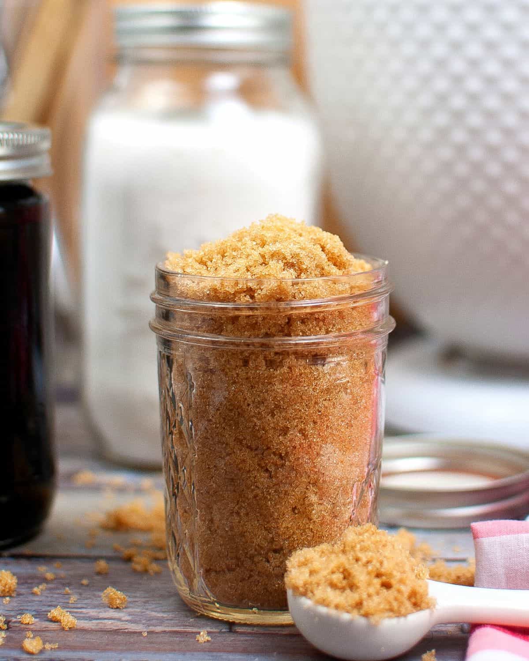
<question>I need the width of the white granulated sugar at column 172, row 215. I need it in mm. Answer in a sentence.</question>
<answer>The white granulated sugar at column 172, row 215 is roughly 88 millimetres across.</answer>
<question>What size is the white granulated sugar at column 172, row 215 along its longest edge in mm? Answer in a sentence.</question>
<answer>The maximum extent of the white granulated sugar at column 172, row 215 is roughly 133 millimetres.</answer>
<question>What's the distance from my viewpoint to the mason jar with brown sugar at column 267, row 425 in mm? Answer in a sentence.</question>
<answer>The mason jar with brown sugar at column 267, row 425 sits 360 millimetres from the camera.</answer>
<question>Guess the length of the mason jar with brown sugar at column 267, row 425. I need it in mm. Answer in a sentence.</question>
<answer>The overall length of the mason jar with brown sugar at column 267, row 425 works out to 111 millimetres.</answer>
<question>The mason jar with brown sugar at column 267, row 425: how wide in mm? Answer in a sentence.</question>
<answer>For the mason jar with brown sugar at column 267, row 425, the width is 62 millimetres.</answer>
<question>how far is it the white granulated sugar at column 172, row 215 to the mason jar with brown sugar at column 267, row 425
I need it in mm. Answer in a sentence.</question>
<answer>The direct distance between the white granulated sugar at column 172, row 215 and the mason jar with brown sugar at column 267, row 425 works out to 163 millimetres.</answer>
<question>What depth does the camera see the white granulated sugar at column 172, row 215 at in mm? Answer in a sentence.</question>
<answer>The estimated depth of the white granulated sugar at column 172, row 215 from the camera is 502 millimetres.</answer>
